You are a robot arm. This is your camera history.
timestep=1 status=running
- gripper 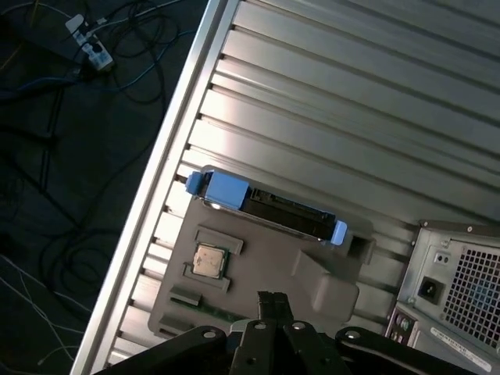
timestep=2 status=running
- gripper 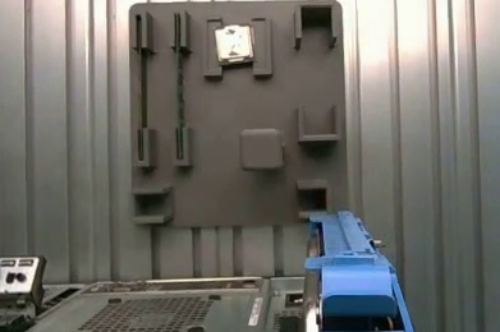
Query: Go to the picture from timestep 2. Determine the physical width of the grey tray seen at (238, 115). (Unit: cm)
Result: Around 20.4 centimetres across.
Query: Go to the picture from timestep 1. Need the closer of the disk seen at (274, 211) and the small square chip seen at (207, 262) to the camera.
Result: Should be the disk.
